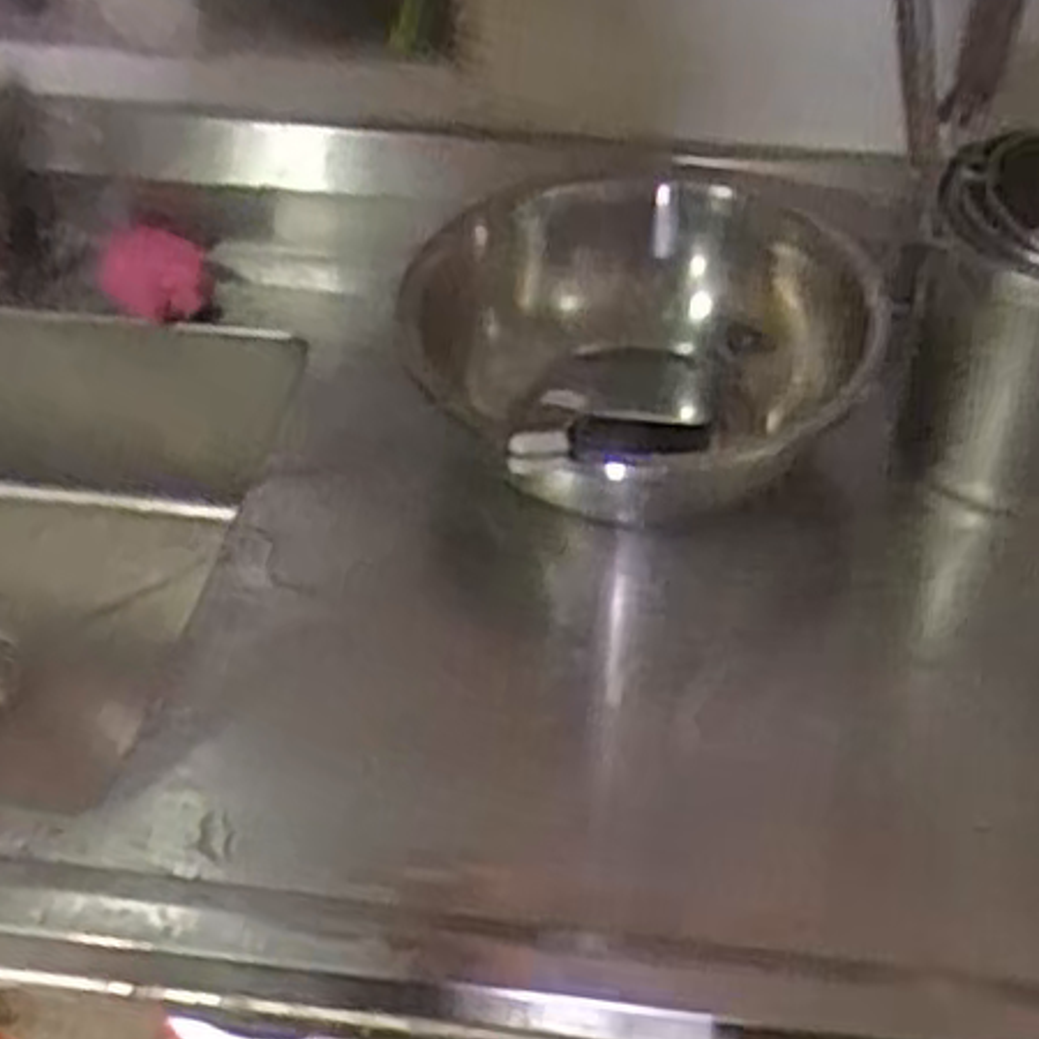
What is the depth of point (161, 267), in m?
1.086
